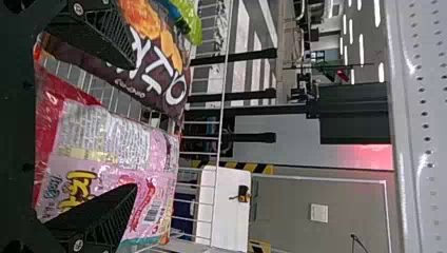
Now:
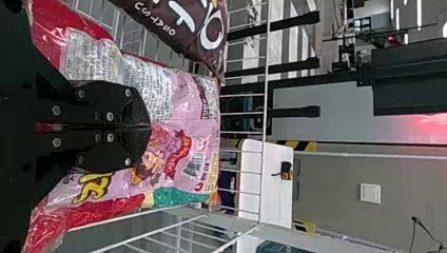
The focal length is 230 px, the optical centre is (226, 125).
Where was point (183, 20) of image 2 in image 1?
[152, 87]
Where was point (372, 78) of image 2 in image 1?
[318, 112]
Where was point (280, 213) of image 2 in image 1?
[237, 235]
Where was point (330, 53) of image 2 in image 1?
[289, 80]
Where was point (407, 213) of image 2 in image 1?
[348, 231]
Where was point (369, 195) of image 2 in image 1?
[318, 215]
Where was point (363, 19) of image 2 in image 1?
[318, 52]
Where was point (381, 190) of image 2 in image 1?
[328, 210]
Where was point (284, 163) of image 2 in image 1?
[241, 187]
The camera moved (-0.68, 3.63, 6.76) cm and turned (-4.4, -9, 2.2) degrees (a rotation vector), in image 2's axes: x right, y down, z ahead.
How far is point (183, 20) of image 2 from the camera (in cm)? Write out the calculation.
Same point in image 1: (152, 87)
Lens distortion: small
With the camera's turn undone = (152, 87) rotated by (4.4, 9, -2.2) degrees = (188, 72)
Disparity in y = 72 - 20 = 52 px
Pixels from centre = 72 - 125 = -53 px
Depth = (focal length * move down - pixels from centre * move ahead) / disparity = (230 * 3.63 - (-53) * 6.76) / 52 = (834.9 - (-358.28)) / 52 = 1193.18 / 52 = 22.9 cm
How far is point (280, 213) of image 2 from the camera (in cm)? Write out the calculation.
Same point in image 1: (237, 235)
Lens distortion: small
With the camera's turn undone = (237, 235) rotated by (4.4, 9, -2.2) degrees = (277, 215)
Disparity in x = 277 - 280 = -3 px, too small to triangulate
Depth: about 101.2 cm
